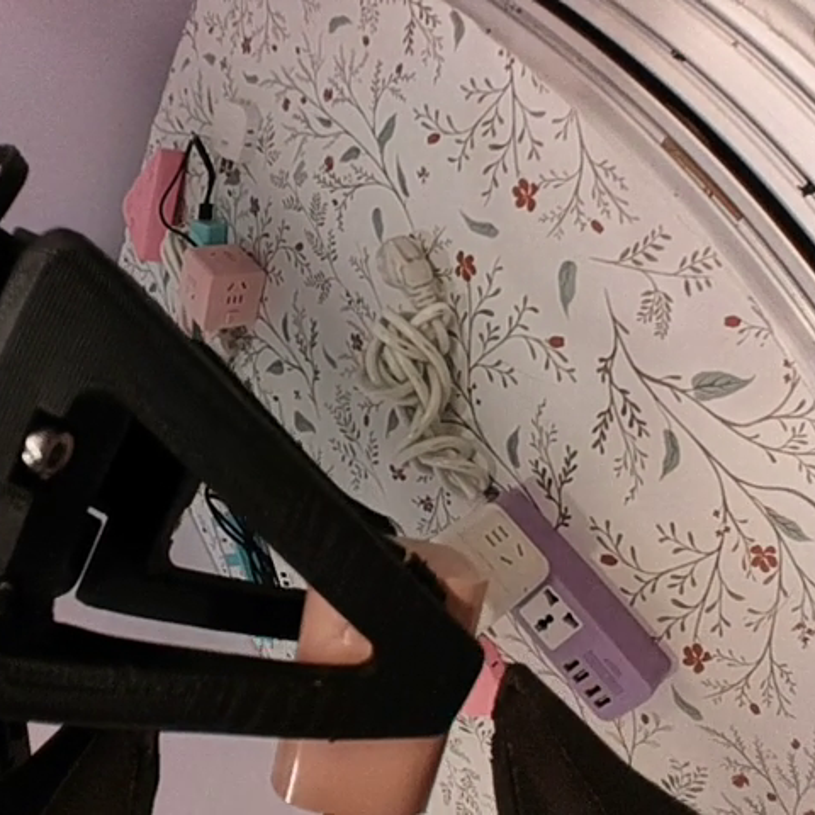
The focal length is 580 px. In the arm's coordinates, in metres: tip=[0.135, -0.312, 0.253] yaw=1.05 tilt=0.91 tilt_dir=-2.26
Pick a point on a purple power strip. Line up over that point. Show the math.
Purple power strip: at (574, 618)
Where the gripper would land: (720, 413)
Error right in the image: about -0.046 m
Error up in the image: about -0.131 m
Image right, in the arm's axes = (cos(yaw), sin(yaw)) = (cos(1.05), sin(1.05)) = (0.498, 0.867)
Image up, in the arm's axes = (-sin(yaw), cos(yaw)) = (-0.867, 0.498)
Move = error right * image right + error up * image up = -0.046 * (0.498, 0.867) + (-0.131) * (-0.867, 0.498) = (0.091, -0.105) m
Goal = tip + move = (0.135, -0.312) + (0.091, -0.105) = (0.226, -0.417) m
Distance to move = sqrt(0.091^2 + (-0.105)^2) = 0.139 m
Already lined up (within 0.02 m)? 0.139 >= 0.02, so no
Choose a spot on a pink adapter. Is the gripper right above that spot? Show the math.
Pink adapter: at (223, 281)
Where the gripper would land: (720, 413)
Error right in the image: about -0.401 m
Error up in the image: about 0.029 m
Image right, in the arm's axes = (cos(yaw), sin(yaw)) = (cos(1.05), sin(1.05)) = (0.498, 0.867)
Image up, in the arm's axes = (-sin(yaw), cos(yaw)) = (-0.867, 0.498)
Move = error right * image right + error up * image up = -0.401 * (0.498, 0.867) + 0.029 * (-0.867, 0.498) = (-0.225, -0.333) m
Goal = tip + move = (0.135, -0.312) + (-0.225, -0.333) = (-0.090, -0.645) m
Distance to move = sqrt((-0.225)^2 + (-0.333)^2) = 0.402 m
Lined up (within 0.02 m)? 0.402 >= 0.02, so no
